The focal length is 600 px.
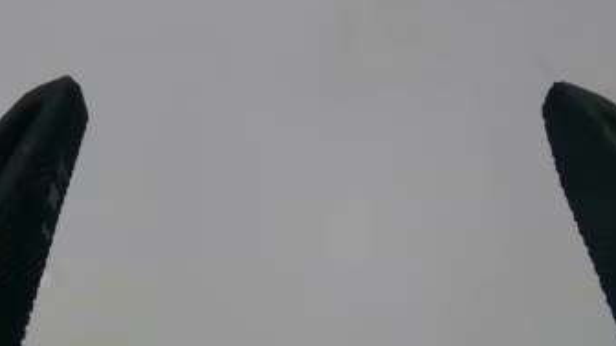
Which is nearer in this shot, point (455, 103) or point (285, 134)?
point (285, 134)

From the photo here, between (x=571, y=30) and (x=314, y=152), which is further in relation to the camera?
(x=571, y=30)

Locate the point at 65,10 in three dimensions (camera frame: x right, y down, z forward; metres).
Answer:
(-0.169, -0.113, 0.394)

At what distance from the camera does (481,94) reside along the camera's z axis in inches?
14.33

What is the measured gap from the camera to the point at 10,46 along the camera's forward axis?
36.3 cm

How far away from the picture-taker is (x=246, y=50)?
0.38m

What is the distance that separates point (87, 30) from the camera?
0.38 metres

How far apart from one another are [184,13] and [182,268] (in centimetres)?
20.6

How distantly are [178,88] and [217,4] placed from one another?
3.71 inches

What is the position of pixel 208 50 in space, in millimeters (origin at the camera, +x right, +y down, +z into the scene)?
(-64, -79, 375)

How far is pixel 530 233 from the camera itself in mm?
296

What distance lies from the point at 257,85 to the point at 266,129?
0.124 ft

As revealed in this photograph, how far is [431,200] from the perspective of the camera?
30.4 cm

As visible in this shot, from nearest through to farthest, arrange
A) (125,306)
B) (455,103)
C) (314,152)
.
(125,306) < (314,152) < (455,103)

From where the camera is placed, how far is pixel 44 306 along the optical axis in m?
0.25

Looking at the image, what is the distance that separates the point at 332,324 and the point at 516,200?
0.394 ft

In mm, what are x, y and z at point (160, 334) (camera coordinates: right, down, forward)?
(-60, 65, 243)

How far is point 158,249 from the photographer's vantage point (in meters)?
0.27

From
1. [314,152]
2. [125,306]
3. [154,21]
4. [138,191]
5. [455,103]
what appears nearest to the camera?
[125,306]

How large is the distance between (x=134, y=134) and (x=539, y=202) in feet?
0.70

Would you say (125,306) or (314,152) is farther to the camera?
(314,152)

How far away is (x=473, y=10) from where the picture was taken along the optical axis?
0.43m

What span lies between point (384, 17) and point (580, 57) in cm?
13.1
